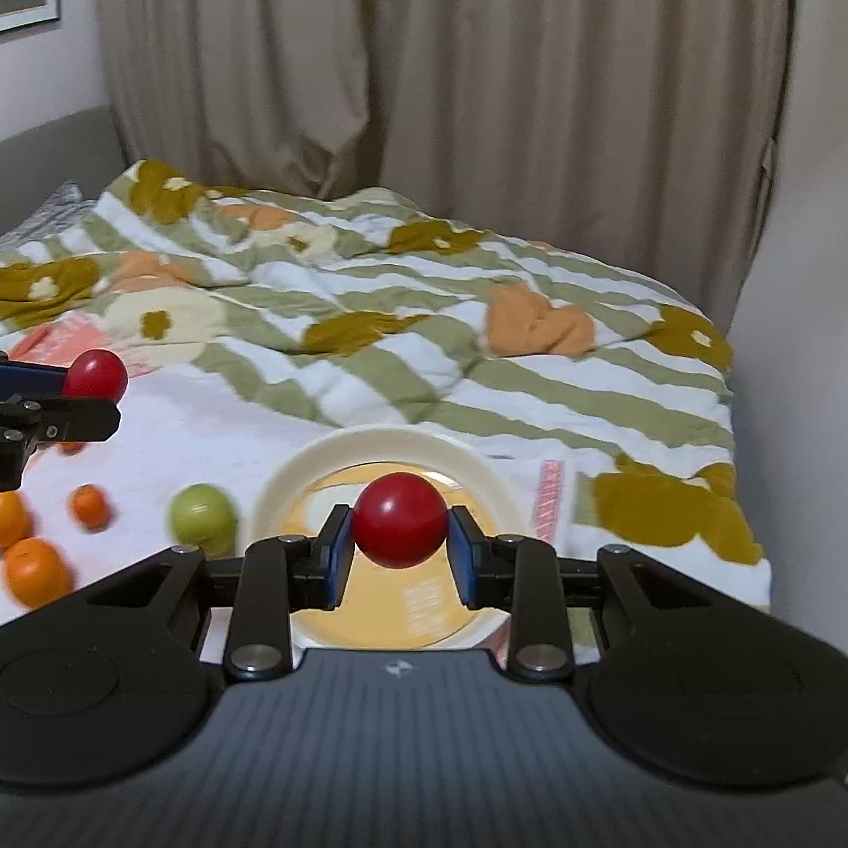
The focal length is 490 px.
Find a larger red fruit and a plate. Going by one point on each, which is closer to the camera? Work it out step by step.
Larger red fruit: at (398, 513), depth ~ 13.3 cm
Plate: at (388, 610), depth ~ 30.6 cm
Comparison: 13.3 < 30.6
Closer to the camera: larger red fruit
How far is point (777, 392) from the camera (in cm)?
77.2
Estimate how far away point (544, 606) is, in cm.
7.1
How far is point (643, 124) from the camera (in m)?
0.989
